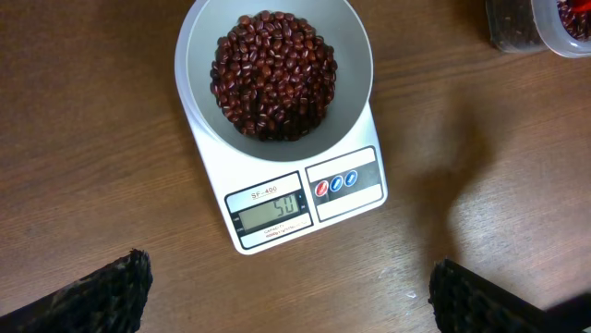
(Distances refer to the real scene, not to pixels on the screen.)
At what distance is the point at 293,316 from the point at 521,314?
27.5 centimetres

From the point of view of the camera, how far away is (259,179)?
0.257 meters

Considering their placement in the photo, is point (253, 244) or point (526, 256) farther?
point (526, 256)

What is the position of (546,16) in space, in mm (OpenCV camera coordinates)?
(201, -121, 239)

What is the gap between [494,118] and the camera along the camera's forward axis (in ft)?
1.060

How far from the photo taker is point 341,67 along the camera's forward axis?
223mm

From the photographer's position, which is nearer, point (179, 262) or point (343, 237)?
point (179, 262)

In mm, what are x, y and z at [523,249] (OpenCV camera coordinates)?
(270, 98, 352)

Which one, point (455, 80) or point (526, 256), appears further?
point (526, 256)

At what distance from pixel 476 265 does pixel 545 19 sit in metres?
0.254

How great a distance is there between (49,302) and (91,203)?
0.228 metres

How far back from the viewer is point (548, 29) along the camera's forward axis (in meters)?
0.241

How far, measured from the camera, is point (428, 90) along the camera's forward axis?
30.4cm

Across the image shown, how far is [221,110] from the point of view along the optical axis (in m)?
0.222

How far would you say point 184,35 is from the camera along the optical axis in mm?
221

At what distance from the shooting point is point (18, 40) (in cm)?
23.1

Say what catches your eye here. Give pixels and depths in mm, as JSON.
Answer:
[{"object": "white scale", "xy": [351, 208], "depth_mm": 285}, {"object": "white bowl", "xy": [355, 55], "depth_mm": 208}]

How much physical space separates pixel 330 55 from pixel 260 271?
20.6cm
